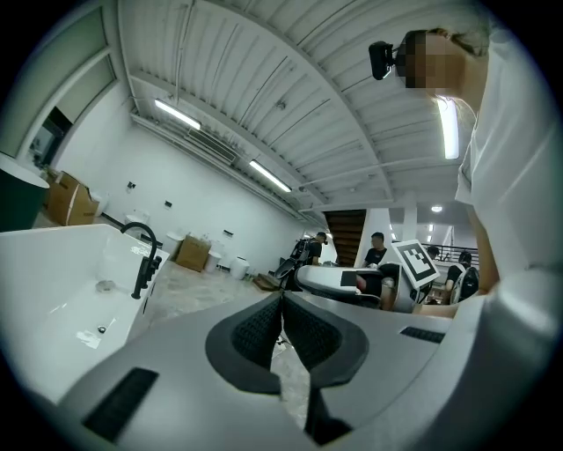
I'm trying to tell which is farther from the camera, the spot at pixel (x=168, y=248) or the spot at pixel (x=348, y=136).
[1] the spot at pixel (x=348, y=136)
[2] the spot at pixel (x=168, y=248)
2
Tell me the distance from the viewpoint to the spot at pixel (x=374, y=226).
[1] 1.9 m
[2] 1.3 m
[3] 2.8 m
3
Quick one: depth of the spot at pixel (x=208, y=221)?
[1] 1.9 m
[2] 3.4 m
[3] 1.1 m
[4] 5.9 m
2
Which sits further from the lens, the spot at pixel (x=212, y=160) or the spot at pixel (x=341, y=253)?
[1] the spot at pixel (x=212, y=160)
[2] the spot at pixel (x=341, y=253)
2
Can you tell how far the spot at pixel (x=251, y=243) is from the camera?
[1] 19.0 m
[2] 8.8 m
[3] 4.1 m
[4] 1.9 m
3
Distance of the spot at pixel (x=374, y=226) relative to the spot at pixel (x=212, y=160)?
[1] 0.9 m
[2] 0.4 m
[3] 4.3 m
[4] 2.0 m
3
Distance of the spot at pixel (x=208, y=221) relative to the spot at pixel (x=341, y=253)?
[1] 6.4 m
[2] 2.8 m
[3] 4.2 m
3
